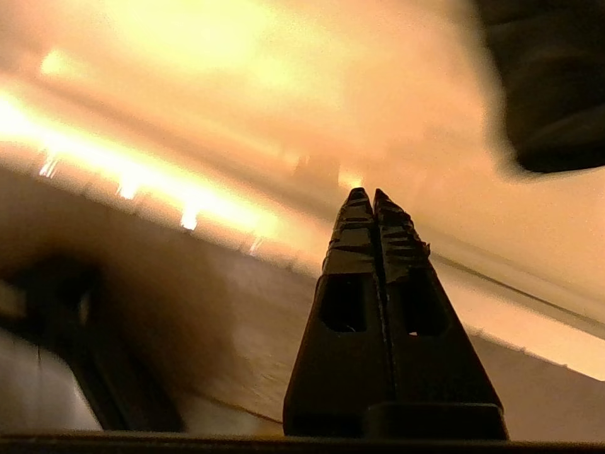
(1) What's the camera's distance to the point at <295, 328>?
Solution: The camera is 61.8cm from the point at <295, 328>.
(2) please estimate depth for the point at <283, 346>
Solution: Looks like 62.2cm.
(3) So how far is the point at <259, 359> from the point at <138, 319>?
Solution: roughly 19.6cm
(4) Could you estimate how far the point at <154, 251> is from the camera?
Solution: 63.2cm from the camera.
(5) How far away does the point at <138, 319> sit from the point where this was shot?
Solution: 64.2cm, roughly.
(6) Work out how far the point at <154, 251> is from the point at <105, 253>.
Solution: I'd say 7.5cm.
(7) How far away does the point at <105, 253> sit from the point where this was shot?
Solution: It's 63.6cm away.
